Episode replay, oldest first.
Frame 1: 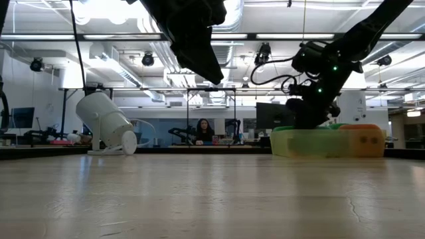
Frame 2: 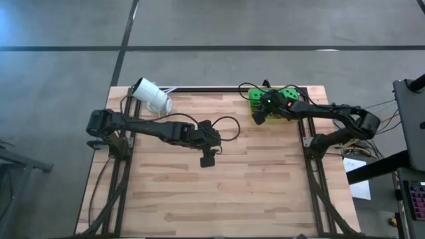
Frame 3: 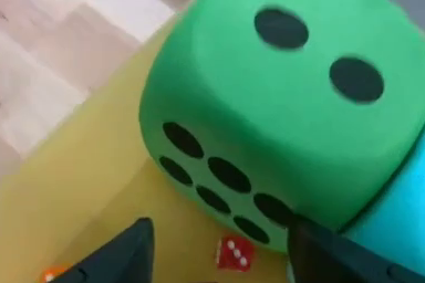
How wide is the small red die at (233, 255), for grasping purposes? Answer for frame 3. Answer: 0.016 m
